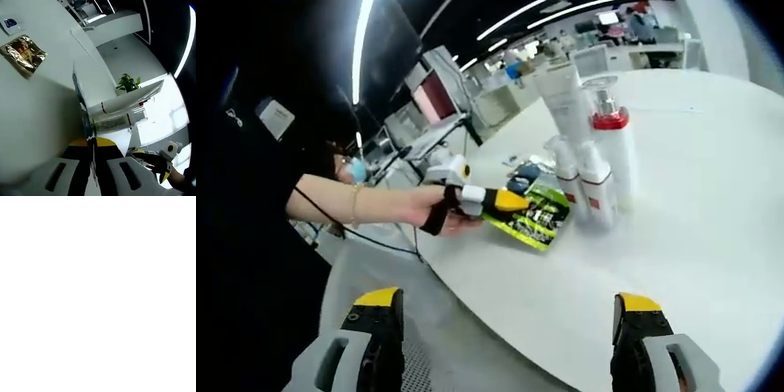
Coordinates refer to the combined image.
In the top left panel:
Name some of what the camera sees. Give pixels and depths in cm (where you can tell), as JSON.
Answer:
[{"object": "potted plant", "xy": [128, 83], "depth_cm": 98.7}, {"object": "flat green sachet", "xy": [84, 107]}, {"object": "blue label", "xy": [9, 23]}, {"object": "gold foil sachet", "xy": [23, 53], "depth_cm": 7.1}]

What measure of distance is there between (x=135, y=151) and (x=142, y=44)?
3866 mm

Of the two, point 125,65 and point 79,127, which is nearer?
point 79,127

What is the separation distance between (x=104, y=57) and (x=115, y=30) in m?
1.240

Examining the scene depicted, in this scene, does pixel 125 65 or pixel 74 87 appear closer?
pixel 74 87

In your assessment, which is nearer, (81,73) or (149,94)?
(149,94)

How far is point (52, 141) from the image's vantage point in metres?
0.083

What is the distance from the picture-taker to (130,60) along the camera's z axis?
2.755 metres

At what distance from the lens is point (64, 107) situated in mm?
128

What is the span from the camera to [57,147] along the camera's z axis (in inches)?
3.32

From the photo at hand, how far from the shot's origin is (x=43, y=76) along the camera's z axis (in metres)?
0.104

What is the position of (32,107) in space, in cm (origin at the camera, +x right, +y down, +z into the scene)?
(-7.2, 1.0, 7.6)

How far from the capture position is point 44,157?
0.205 ft

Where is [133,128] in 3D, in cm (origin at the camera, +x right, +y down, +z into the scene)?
(101.9, 84.6, 221.7)

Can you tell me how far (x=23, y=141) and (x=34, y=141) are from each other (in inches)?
0.50

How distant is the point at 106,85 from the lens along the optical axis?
0.553 meters

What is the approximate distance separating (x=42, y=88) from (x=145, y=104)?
2.635 metres

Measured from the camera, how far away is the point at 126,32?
2268 millimetres
